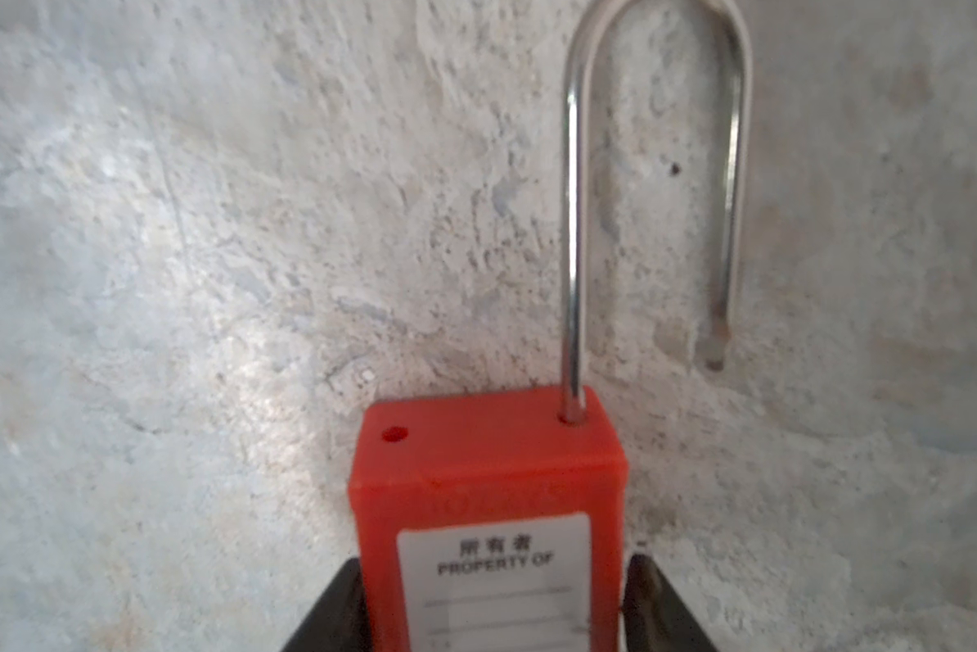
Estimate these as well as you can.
Please tell me if, in the camera image, the end effector must shift up or down to be aimed at the red plastic padlock @ (483, 478).
Up

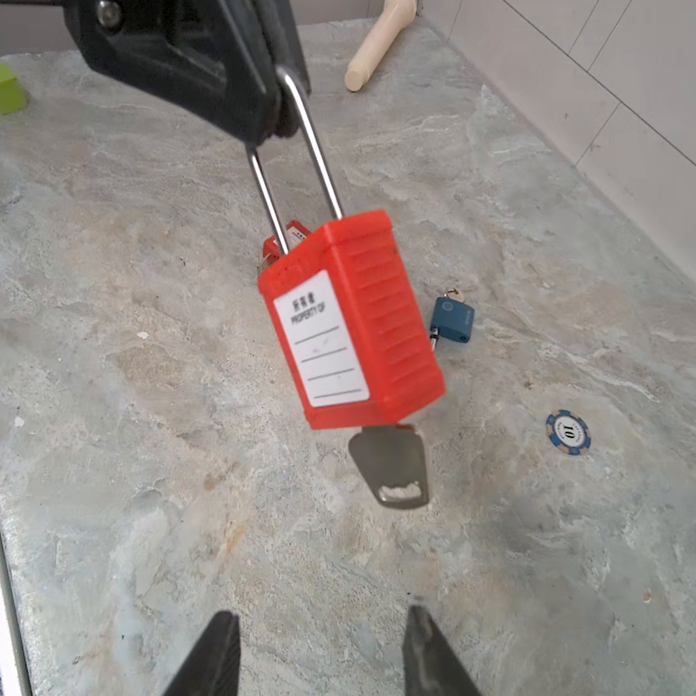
Please tell me if, in the camera image, the end effector must shift up or down to be aimed at the red padlock @ (359, 319).
Up

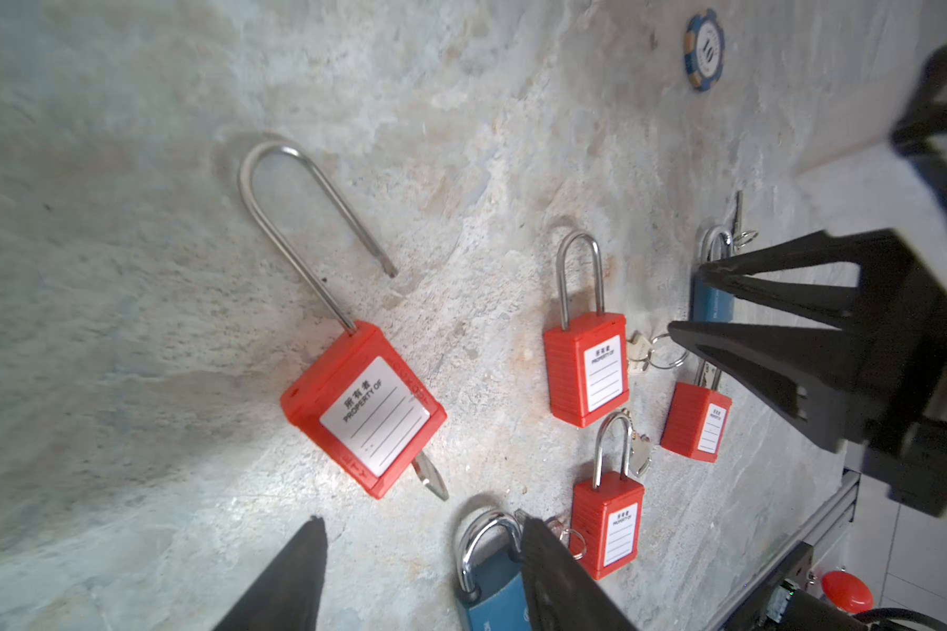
Please tell me if, in the camera image, the end effector must shift up or down to be aimed at the long steel shackle @ (276, 236).
Up

